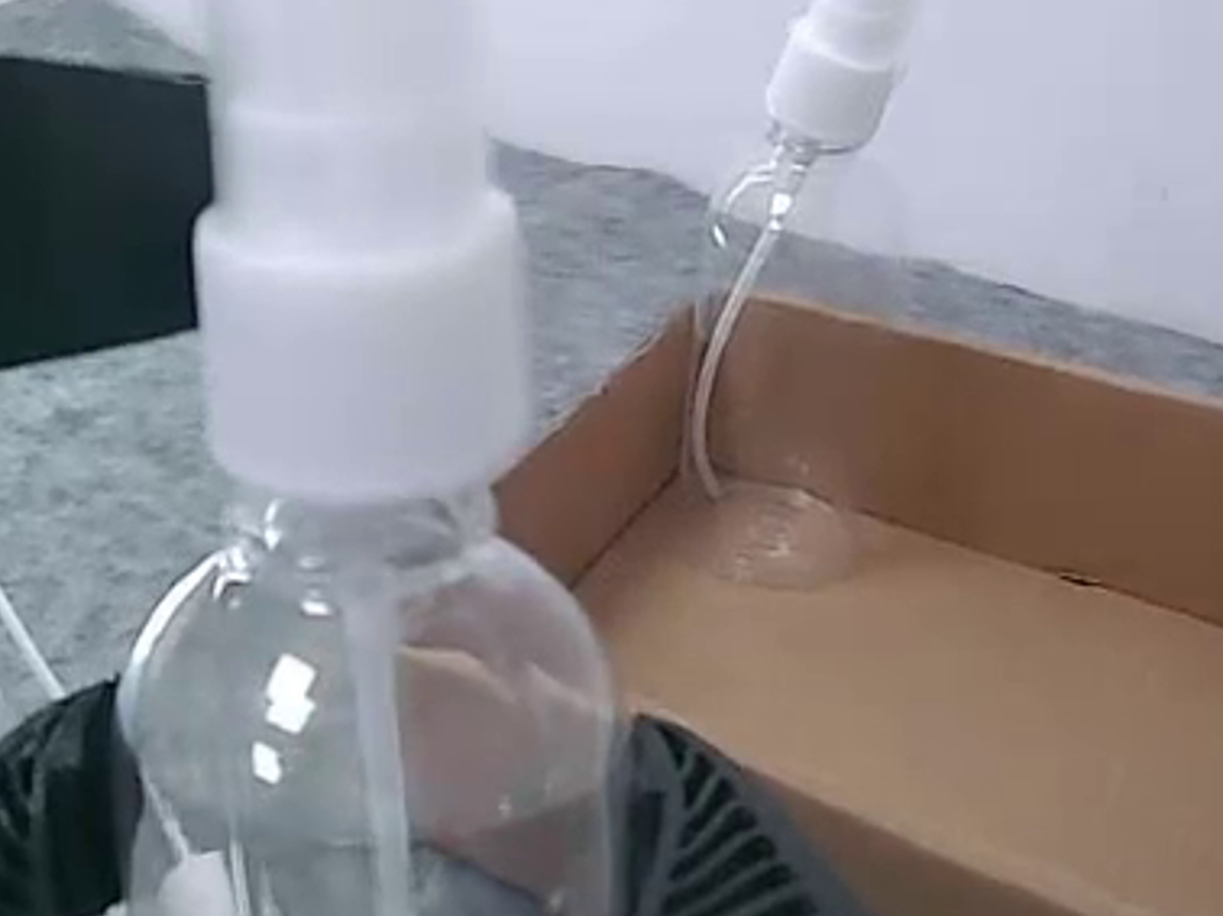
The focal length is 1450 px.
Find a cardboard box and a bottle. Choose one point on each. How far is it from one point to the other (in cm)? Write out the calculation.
Cardboard box: pixel (1088, 720), depth ≈ 31.8 cm
Bottle: pixel (804, 221), depth ≈ 32.5 cm
Offset in the image plane ≈ 12.5 cm
Depth offset = 32.5 - 31.8 = 0.7 cm
Straight-line distance = √(offset in the image plane² + depth offset²) = √(12.5² + 0.7²) = 12.5 cm
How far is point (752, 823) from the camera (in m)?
0.109
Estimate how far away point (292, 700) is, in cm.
11.0
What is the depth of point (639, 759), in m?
0.121
